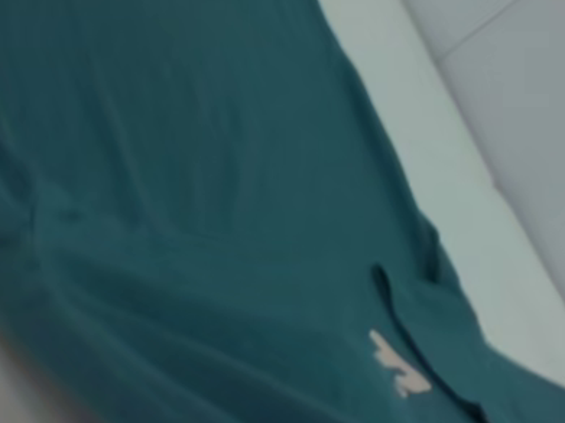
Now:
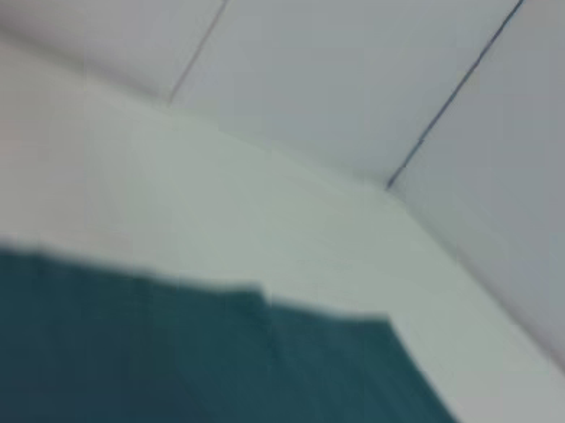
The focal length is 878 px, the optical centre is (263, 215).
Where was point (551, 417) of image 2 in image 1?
[406, 67]
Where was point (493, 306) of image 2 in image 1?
out of view
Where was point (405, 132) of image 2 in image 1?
out of view
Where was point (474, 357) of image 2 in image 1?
[359, 0]
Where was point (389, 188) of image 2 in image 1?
out of view
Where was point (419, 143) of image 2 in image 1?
out of view
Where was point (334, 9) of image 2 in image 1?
out of view
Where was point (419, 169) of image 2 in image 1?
out of view
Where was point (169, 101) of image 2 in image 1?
out of view
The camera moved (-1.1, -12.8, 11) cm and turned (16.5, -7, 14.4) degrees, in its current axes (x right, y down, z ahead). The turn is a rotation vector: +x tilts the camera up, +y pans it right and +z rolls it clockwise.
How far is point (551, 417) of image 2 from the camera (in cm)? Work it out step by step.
Same point in image 1: (406, 67)
Lens distortion: small
Without the rotation = (406, 67) rotated by (-16.5, 7, -14.4) degrees = (506, 274)
Disparity in y = 274 - 417 = -143 px
Pixels from centre = 274 - 215 = 59 px
Depth = (focal length * move down - pixels from centre * move ahead) / disparity = (878 * (-12.8) - 59 * 11) / (-143) = (-11238.4 - 649) / (-143) = -11887.4 / (-143) = 83.1 cm
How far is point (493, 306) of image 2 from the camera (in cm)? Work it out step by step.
Same point in image 1: out of view, so can't triangulate
Estimated depth ≈ 102.8 cm
